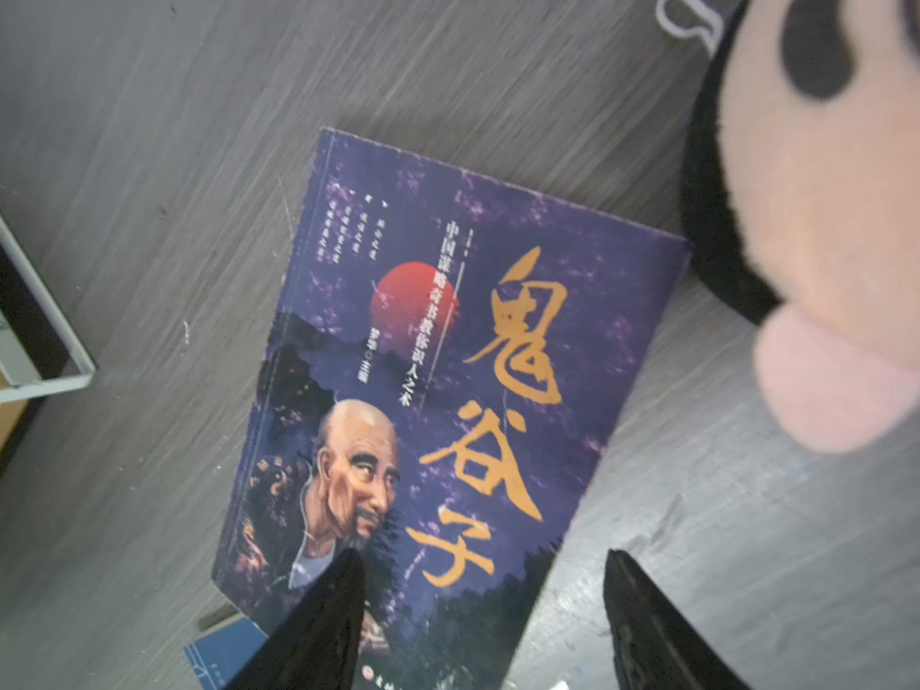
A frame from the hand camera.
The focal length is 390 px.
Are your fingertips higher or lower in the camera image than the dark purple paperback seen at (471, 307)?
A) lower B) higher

A

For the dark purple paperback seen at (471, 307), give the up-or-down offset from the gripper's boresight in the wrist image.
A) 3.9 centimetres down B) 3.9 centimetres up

B

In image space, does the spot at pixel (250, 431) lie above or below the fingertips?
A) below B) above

B

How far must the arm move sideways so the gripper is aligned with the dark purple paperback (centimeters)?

0.8 centimetres to the left

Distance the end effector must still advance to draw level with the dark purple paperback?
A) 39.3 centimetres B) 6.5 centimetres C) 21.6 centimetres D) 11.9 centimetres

B

